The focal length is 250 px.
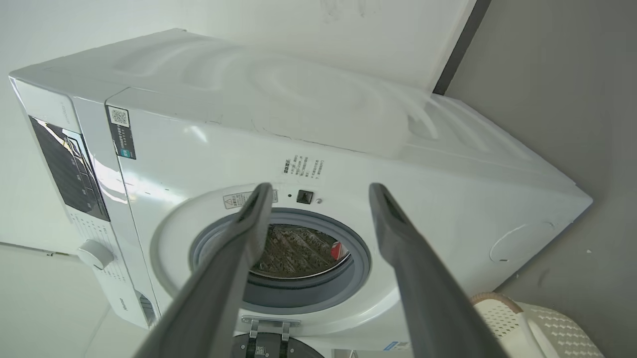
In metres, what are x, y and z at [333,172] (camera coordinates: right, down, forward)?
(0.022, -0.004, 0.314)

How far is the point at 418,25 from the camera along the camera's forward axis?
73.3 cm

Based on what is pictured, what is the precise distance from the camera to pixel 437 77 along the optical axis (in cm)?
82.3

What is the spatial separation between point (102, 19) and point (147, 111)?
748 millimetres

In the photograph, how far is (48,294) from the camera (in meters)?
1.06

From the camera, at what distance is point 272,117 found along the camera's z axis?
32.1 centimetres

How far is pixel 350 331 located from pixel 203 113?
0.59 m

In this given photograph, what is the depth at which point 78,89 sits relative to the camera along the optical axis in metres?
0.27

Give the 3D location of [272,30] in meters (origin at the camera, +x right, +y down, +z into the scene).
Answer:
(-0.132, -0.444, 0.741)

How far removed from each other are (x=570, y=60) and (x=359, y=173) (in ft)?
1.71

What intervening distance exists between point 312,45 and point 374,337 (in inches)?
33.78

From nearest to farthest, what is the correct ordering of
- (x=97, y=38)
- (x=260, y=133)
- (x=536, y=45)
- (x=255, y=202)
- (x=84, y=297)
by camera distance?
1. (x=255, y=202)
2. (x=260, y=133)
3. (x=536, y=45)
4. (x=97, y=38)
5. (x=84, y=297)

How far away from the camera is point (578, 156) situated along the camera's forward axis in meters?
0.43

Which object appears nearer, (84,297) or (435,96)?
(435,96)

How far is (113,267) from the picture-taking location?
453 mm

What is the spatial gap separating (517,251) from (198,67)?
64.7 centimetres

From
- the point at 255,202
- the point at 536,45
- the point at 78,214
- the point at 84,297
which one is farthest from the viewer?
the point at 84,297

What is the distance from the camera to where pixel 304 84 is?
0.48 m

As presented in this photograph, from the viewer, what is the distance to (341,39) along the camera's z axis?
758 mm

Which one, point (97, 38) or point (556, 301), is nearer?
point (556, 301)

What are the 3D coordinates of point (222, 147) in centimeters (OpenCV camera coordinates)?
(-11.1, -3.4, 29.0)

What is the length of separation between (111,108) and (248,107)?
0.15 m

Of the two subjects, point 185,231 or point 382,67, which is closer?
point 185,231
